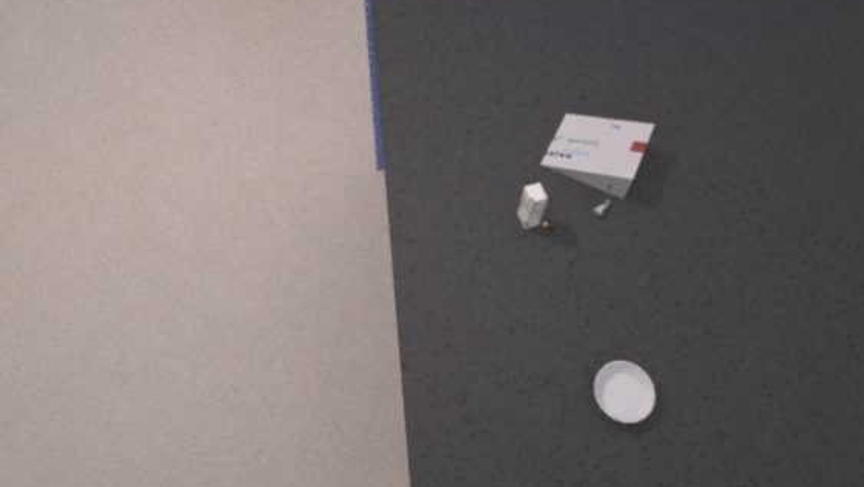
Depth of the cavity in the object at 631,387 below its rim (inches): 0.5 inches
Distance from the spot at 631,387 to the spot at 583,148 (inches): 13.2 inches
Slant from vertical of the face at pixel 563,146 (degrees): 69°
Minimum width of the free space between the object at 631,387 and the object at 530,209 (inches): 8.0 inches
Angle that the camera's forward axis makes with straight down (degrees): 29°
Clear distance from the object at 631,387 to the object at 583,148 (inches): 9.4 inches
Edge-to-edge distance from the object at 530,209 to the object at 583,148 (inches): 3.0 inches
